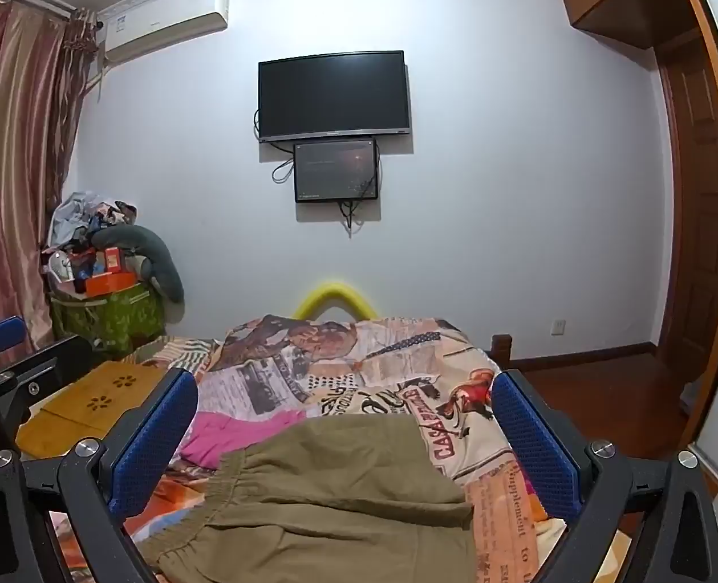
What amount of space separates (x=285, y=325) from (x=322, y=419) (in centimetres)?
49.1

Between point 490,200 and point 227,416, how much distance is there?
1504mm

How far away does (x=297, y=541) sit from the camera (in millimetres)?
310

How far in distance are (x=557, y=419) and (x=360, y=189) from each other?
1.57 m

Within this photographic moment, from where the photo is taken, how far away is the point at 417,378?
0.81 m

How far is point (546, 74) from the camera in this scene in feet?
4.71

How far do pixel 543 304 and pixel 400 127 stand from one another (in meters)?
1.19

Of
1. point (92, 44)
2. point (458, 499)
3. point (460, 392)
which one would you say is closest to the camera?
point (458, 499)

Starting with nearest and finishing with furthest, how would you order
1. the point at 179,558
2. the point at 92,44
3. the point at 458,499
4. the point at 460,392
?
the point at 179,558 → the point at 458,499 → the point at 460,392 → the point at 92,44

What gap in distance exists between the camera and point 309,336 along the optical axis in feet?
3.29

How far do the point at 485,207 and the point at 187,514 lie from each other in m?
1.70

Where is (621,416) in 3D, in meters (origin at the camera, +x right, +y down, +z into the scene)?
(1.268, 0.615, 1.267)

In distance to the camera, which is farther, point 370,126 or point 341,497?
point 370,126

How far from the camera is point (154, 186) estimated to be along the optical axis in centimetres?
167.1

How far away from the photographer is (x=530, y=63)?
1.43m

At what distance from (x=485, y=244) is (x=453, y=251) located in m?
0.17

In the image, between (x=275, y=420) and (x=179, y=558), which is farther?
(x=275, y=420)

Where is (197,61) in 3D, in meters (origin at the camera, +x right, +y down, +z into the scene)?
(-0.885, -1.269, 1.496)

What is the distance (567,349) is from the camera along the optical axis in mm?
1821

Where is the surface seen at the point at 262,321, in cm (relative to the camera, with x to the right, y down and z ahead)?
(-30.0, 9.4, 106.7)

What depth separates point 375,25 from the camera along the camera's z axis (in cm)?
142.1

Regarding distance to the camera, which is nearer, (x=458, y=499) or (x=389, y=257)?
(x=458, y=499)

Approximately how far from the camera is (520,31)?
1.38 meters
